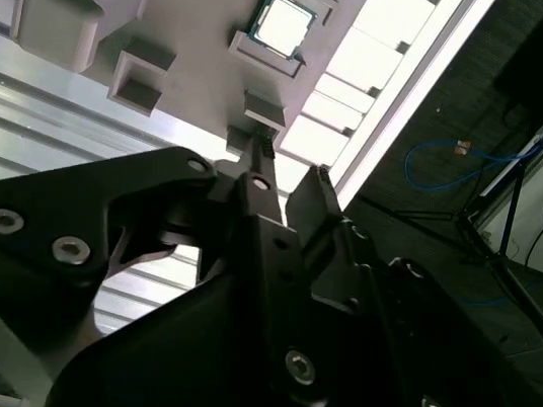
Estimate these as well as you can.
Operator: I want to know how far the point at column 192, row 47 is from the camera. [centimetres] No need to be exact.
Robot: ~30 centimetres
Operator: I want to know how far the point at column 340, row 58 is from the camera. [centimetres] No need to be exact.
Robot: ~32 centimetres
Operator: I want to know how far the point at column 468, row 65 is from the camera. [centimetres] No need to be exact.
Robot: ~118 centimetres
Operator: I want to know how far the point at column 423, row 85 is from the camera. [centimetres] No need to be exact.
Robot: ~33 centimetres
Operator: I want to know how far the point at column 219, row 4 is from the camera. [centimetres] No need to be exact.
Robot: ~28 centimetres
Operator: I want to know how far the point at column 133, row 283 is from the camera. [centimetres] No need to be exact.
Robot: ~45 centimetres
